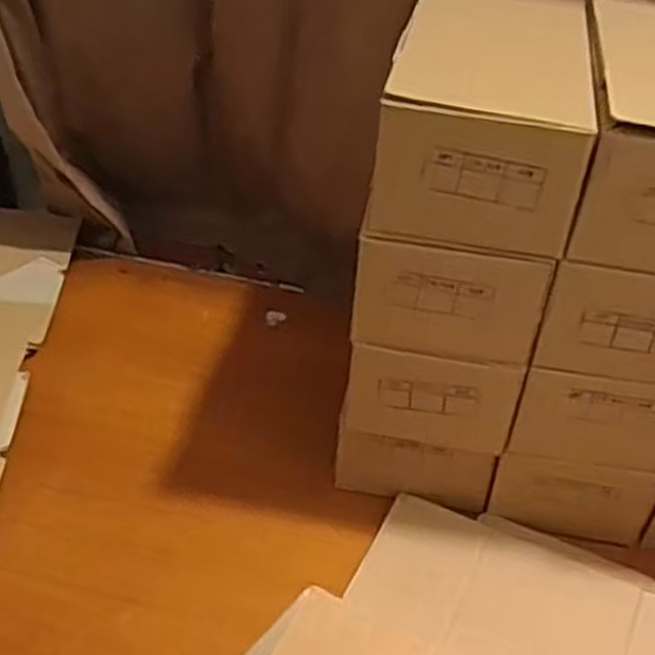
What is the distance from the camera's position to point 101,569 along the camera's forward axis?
72.0cm

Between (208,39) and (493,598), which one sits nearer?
(493,598)

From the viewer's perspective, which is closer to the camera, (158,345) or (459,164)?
(459,164)

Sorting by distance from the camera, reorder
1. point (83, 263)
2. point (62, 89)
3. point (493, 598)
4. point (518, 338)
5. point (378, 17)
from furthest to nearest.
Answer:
point (83, 263)
point (62, 89)
point (378, 17)
point (493, 598)
point (518, 338)

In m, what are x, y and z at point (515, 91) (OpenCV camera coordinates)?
(0.125, -0.156, 0.549)

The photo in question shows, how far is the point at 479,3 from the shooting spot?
2.194 feet

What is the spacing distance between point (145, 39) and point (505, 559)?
0.68 meters

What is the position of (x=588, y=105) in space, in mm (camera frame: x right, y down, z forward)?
(169, -143, 536)

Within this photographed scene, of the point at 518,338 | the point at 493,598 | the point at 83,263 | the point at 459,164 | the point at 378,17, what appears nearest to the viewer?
the point at 459,164

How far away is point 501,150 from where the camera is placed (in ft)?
1.76

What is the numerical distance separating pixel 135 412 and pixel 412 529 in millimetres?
301

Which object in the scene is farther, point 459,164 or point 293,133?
point 293,133

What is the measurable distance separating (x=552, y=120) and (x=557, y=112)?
1.2 cm

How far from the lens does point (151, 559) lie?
0.73m

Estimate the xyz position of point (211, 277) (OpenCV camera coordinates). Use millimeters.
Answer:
(-149, -64, 1050)

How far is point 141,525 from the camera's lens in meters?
0.75

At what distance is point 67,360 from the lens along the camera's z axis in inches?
33.93

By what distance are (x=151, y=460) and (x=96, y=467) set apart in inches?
2.05

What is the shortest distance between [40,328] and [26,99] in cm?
24.7

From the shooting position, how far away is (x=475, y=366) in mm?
643

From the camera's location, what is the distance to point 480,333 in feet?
2.04

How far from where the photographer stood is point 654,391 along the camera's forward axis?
24.90 inches

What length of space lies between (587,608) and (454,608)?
11.3cm
